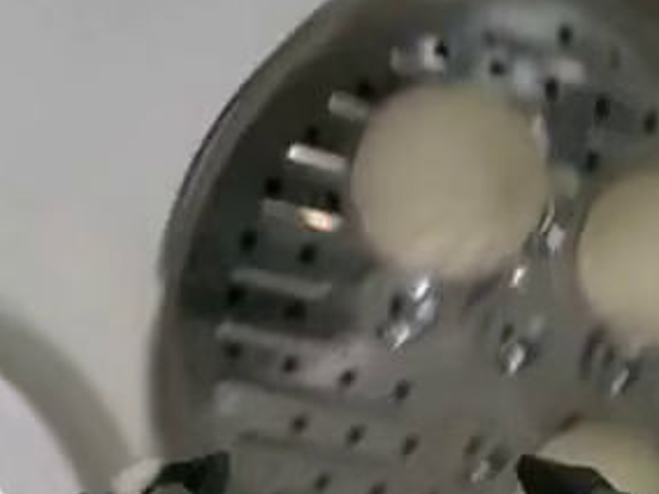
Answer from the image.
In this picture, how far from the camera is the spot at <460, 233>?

31.3 cm.

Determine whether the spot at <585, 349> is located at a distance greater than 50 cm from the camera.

No.

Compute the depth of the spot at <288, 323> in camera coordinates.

30.9 cm.

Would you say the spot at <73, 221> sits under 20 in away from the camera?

Yes.

